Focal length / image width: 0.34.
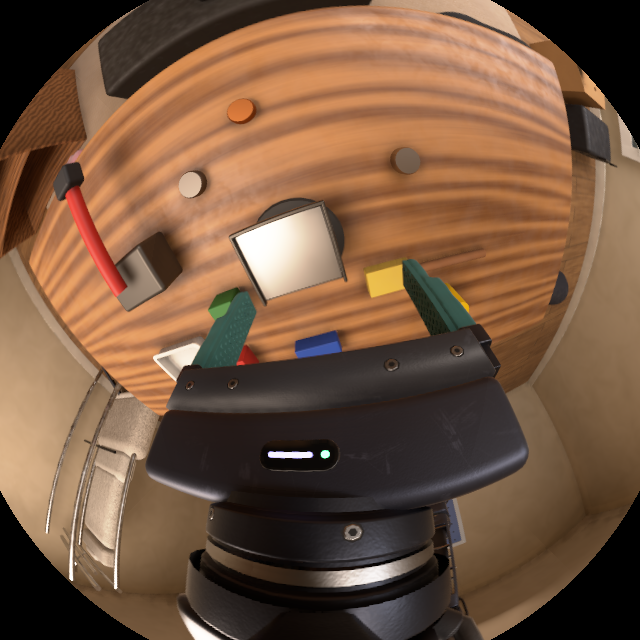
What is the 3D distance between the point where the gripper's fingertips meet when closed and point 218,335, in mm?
77

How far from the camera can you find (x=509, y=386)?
2.45 meters

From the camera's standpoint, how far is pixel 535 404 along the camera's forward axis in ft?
7.12

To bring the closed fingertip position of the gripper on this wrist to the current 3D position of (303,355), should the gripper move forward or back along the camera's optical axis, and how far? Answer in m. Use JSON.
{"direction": "forward", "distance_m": 0.291}

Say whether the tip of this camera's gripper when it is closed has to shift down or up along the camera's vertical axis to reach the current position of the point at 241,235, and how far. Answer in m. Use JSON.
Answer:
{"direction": "up", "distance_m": 0.082}

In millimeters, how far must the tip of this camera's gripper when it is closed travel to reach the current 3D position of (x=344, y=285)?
241

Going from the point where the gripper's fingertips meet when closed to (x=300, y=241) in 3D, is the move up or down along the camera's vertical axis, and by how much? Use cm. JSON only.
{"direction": "up", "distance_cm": 7.4}

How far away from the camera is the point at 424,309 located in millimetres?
108

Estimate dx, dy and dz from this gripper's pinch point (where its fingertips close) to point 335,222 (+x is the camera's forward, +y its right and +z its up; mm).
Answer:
(150, 20, 121)

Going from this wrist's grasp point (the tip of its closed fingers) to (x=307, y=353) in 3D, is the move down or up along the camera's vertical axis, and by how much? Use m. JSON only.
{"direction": "down", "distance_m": 0.091}

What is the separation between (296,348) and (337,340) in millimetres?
86

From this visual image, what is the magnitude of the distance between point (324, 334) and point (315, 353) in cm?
4.3

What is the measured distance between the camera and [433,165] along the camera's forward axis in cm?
25.0

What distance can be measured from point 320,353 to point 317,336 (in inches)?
1.41

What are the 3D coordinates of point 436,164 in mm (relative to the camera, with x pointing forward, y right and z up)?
(249, 184, 245)

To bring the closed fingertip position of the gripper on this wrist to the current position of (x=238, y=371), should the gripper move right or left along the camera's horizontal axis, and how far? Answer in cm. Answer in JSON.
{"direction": "left", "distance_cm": 3.1}

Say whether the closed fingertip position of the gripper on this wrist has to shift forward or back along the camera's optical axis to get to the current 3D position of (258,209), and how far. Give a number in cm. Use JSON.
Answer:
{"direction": "forward", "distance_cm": 14.0}

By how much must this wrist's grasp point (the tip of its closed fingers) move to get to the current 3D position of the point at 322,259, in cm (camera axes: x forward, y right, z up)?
(12.4, 0.0, 5.5)

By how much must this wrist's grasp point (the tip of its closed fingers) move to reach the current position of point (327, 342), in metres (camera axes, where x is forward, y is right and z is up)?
(0.277, 0.012, -0.067)

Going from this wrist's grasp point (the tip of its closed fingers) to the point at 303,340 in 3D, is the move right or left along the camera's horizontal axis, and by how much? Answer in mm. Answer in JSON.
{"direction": "left", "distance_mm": 37}
